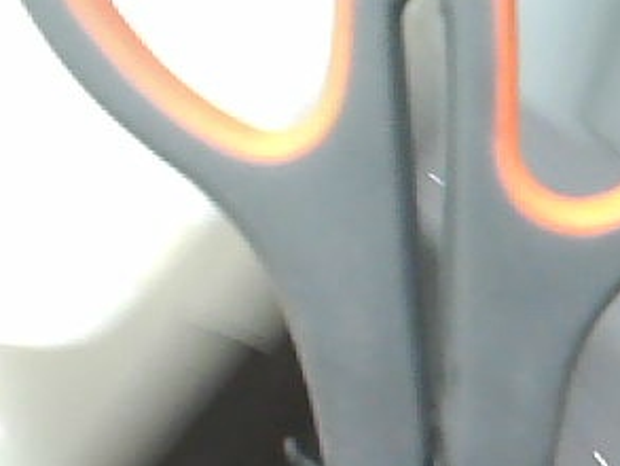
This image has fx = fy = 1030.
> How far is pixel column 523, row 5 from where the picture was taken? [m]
0.662 m
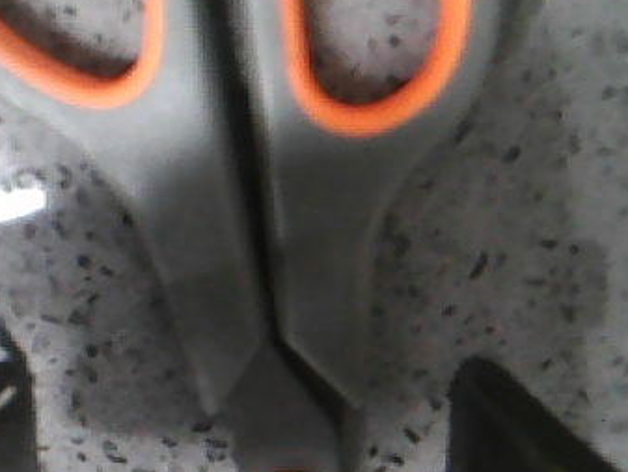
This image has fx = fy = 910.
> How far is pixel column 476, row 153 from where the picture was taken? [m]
0.130 m
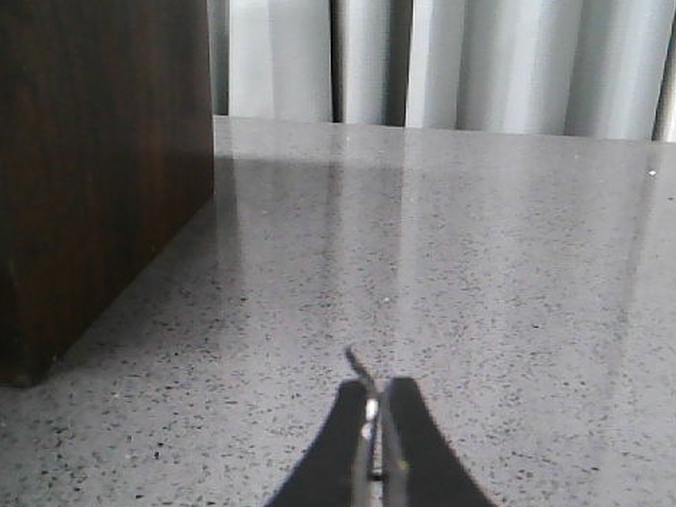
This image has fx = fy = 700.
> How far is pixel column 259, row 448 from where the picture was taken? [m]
0.260 m
